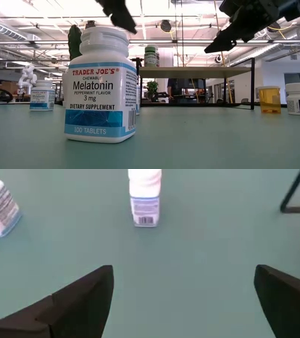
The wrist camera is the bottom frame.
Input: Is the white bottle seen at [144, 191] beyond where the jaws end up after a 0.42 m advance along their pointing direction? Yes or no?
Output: no
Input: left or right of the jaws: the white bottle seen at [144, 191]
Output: In this image, the white bottle seen at [144, 191] sits on the gripper's left.
